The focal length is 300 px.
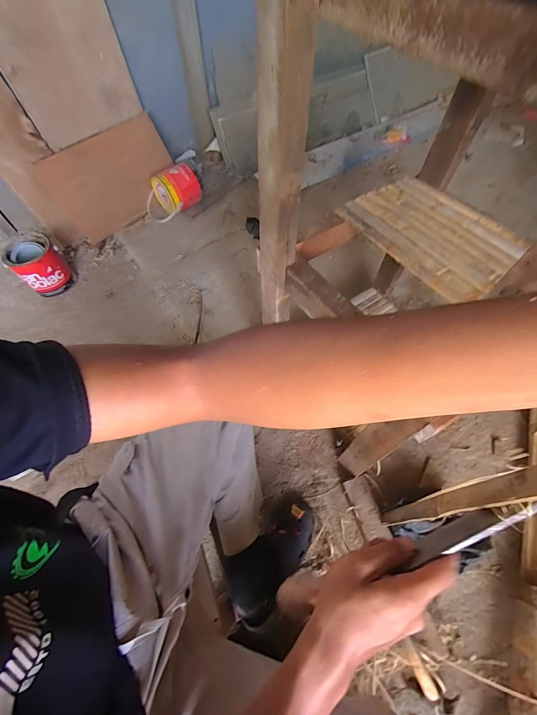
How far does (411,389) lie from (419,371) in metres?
0.012

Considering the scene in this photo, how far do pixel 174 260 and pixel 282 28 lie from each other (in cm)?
96.0

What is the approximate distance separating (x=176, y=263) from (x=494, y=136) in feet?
5.648

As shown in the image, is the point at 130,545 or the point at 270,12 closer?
the point at 270,12

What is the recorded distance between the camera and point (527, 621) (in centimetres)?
58.1

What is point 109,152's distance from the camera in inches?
44.72

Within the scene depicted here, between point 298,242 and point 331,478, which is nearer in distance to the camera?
point 298,242

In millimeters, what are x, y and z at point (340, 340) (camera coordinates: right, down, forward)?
(39, -9, 162)

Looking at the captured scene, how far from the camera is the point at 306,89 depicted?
0.327 m

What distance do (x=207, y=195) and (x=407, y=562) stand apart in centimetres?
144.2

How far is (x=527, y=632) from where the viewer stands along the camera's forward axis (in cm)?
57.1

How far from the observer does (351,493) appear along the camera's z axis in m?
0.706

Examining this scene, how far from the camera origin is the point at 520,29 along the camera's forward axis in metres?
0.194

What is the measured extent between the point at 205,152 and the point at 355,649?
1.673 meters

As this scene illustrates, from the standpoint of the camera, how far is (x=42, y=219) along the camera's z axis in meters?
1.192

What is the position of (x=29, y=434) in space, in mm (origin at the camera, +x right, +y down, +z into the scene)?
(-153, 49, 195)

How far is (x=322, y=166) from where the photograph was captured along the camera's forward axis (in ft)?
4.617

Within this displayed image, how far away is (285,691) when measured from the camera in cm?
24.3

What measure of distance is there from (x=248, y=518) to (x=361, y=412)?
54.4 cm

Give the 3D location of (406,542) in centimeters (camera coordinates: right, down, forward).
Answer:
(13.1, 17.7, 28.9)

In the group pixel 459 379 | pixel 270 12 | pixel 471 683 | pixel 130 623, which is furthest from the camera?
pixel 471 683

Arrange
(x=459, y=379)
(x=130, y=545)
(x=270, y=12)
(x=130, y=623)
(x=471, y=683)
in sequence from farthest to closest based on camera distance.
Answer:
(x=471, y=683)
(x=130, y=545)
(x=130, y=623)
(x=270, y=12)
(x=459, y=379)

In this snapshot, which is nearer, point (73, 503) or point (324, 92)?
point (73, 503)
